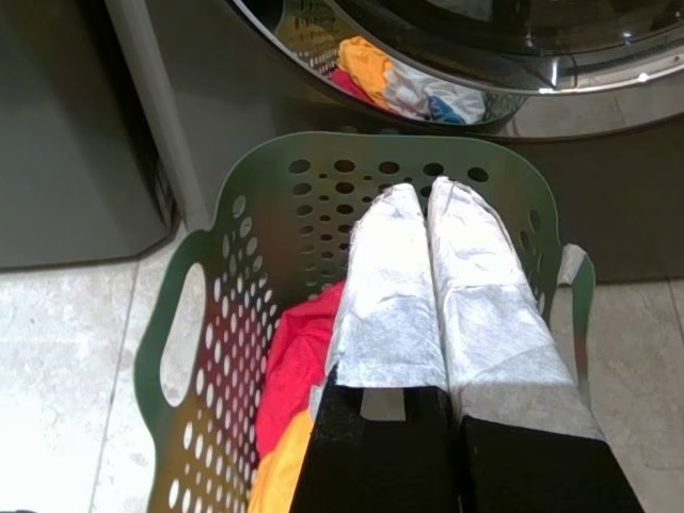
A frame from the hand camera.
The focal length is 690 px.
Give me the range from the camera to the clothes @ (x=296, y=357).
Answer: 71.3cm.
i need the depth for point (x=261, y=319)
Answer: 70.1cm.
Tell me how far into the scene point (x=668, y=462) sits, measured from the camera.
Answer: 73.7cm.
what is distance of point (x=123, y=320) to the camera
Answer: 83.0cm.
Tell me how much more distant point (x=133, y=191) is than point (x=231, y=364).
Answer: 19.1cm.
How far from the camera would you say point (x=521, y=58) is?
Answer: 51.1cm.
Range to point (x=291, y=242)?
Answer: 67.6cm.
Could you tell me how far apart point (x=133, y=191) and point (x=521, y=58) really are?
Answer: 45.0cm.
